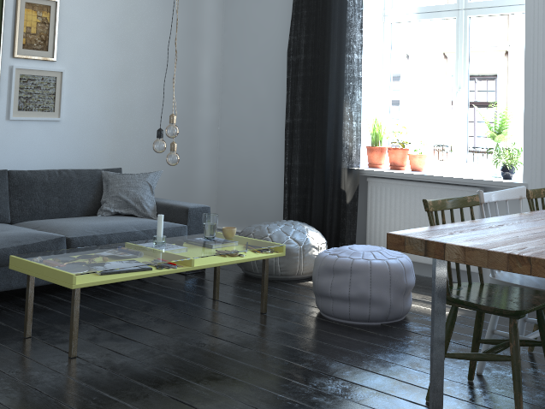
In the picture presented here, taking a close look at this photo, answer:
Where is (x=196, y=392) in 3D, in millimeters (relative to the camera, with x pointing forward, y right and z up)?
(3313, -310, -757)

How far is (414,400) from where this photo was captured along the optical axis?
3280 millimetres

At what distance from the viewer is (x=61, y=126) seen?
6031 mm

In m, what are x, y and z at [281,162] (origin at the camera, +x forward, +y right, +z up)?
(6.66, 0.07, 0.37)

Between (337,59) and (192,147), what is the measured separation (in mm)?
1756

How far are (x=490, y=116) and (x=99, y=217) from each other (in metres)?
3.03

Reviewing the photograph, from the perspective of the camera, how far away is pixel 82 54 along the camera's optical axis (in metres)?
6.08

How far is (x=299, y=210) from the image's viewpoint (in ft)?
20.8

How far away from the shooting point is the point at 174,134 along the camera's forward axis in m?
4.15

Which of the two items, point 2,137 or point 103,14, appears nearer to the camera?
point 2,137

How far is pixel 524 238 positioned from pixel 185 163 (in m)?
4.43

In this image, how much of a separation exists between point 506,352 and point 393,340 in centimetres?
57

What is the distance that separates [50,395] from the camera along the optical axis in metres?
3.25

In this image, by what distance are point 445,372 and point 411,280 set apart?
924 mm

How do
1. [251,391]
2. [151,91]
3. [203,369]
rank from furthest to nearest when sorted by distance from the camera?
[151,91]
[203,369]
[251,391]

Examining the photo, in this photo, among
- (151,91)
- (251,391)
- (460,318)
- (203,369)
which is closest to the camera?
(251,391)

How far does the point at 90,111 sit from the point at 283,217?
6.00 feet

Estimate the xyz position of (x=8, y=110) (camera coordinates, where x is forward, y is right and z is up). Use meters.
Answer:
(5.71, -1.98, 0.70)

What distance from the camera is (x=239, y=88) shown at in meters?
6.99

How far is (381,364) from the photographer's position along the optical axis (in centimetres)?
373

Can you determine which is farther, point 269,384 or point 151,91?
point 151,91

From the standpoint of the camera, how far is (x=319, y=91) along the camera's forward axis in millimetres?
6104

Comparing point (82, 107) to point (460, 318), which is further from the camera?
point (82, 107)
